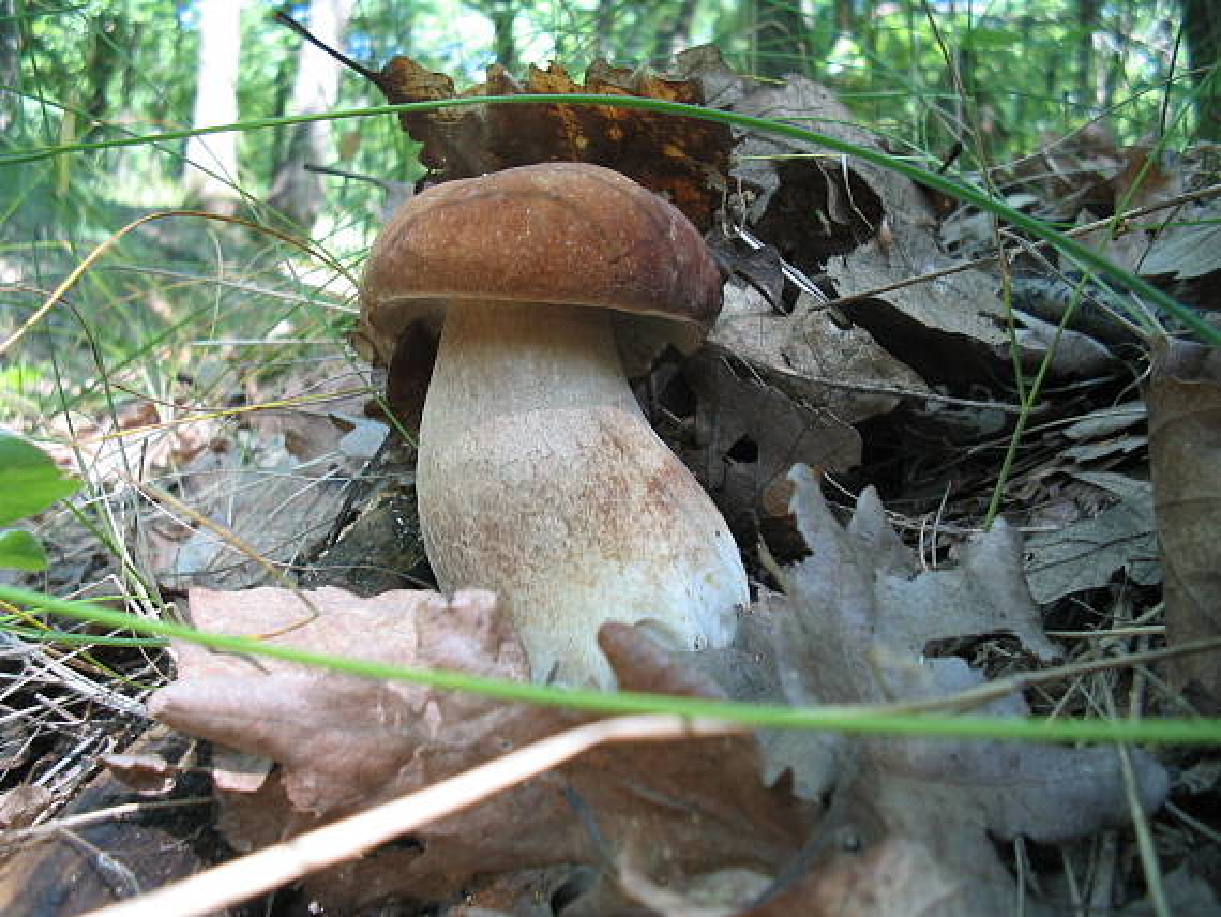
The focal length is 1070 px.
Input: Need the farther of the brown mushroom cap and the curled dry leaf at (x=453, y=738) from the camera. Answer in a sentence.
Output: In terms of distance to the camera, between the brown mushroom cap and the curled dry leaf at (x=453, y=738) the larger belongs to the brown mushroom cap.
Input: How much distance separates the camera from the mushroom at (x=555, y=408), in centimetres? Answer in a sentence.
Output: From the viewpoint of this photo, the mushroom at (x=555, y=408) is 25.8 cm away.
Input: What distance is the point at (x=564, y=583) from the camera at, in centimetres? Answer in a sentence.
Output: Looking through the camera, the point at (x=564, y=583) is about 24.0 cm away.
